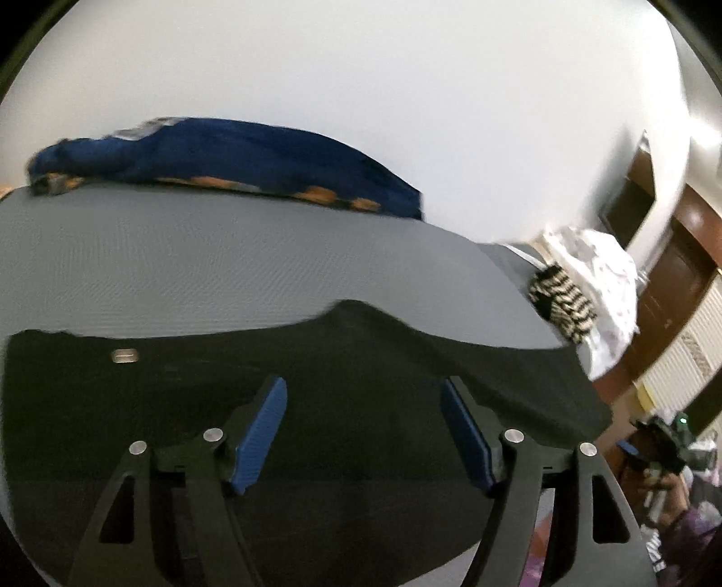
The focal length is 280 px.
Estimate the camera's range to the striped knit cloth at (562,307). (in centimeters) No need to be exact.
Approximately 66 cm.
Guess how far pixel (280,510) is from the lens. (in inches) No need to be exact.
I'd say 5 in.
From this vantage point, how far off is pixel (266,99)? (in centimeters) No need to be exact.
The camera is 37 cm from pixel (266,99).
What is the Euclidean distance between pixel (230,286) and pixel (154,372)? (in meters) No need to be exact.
roughly 0.12 m
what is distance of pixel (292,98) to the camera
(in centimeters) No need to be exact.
Roughly 39 cm from the viewpoint.
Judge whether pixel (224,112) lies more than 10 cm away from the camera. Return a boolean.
True
